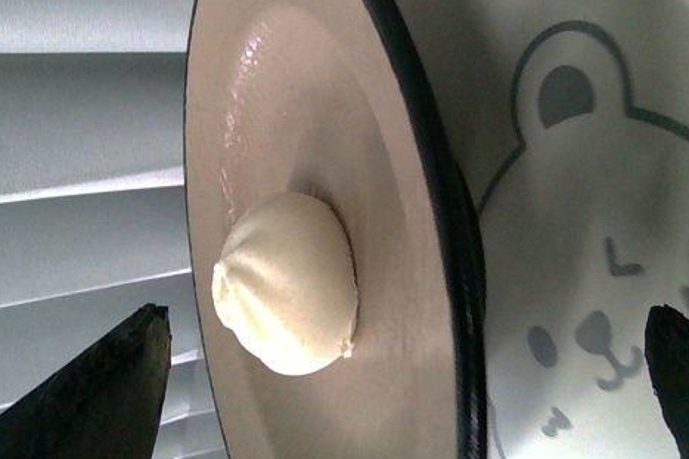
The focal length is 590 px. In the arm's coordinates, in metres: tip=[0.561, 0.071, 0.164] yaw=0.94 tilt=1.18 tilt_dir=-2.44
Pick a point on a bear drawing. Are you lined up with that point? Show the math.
Bear drawing: pixel (611, 316)
Spot straight below the gripper: (616, 274)
Error right in the image: about 0.000 m
Error up in the image: about -0.010 m
Image right, in the arm's axes = (cos(yaw), sin(yaw)) = (cos(0.94), sin(0.94)) = (0.590, 0.808)
Image up, in the arm's axes = (-sin(yaw), cos(yaw)) = (-0.808, 0.590)
Move = error right * image right + error up * image up = 0.000 * (0.590, 0.808) + (-0.010) * (-0.808, 0.590) = (0.008, -0.006) m
New position = tip + move = (0.561, 0.071) + (0.008, -0.006) = (0.569, 0.065) m
Distance to move = sqrt(0.008^2 + (-0.006)^2) = 0.010 m
Lined up (within 0.02 m)? 0.010 < 0.02, so yes
